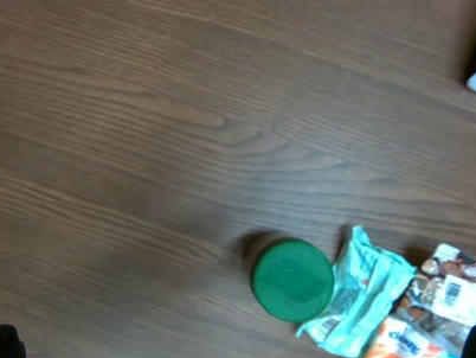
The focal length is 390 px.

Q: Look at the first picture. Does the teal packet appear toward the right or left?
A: right
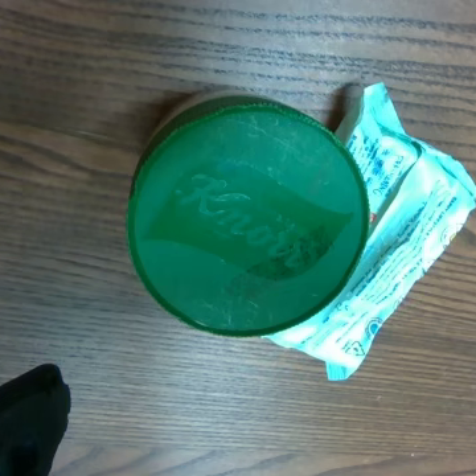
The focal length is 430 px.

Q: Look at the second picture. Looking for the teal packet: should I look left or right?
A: right
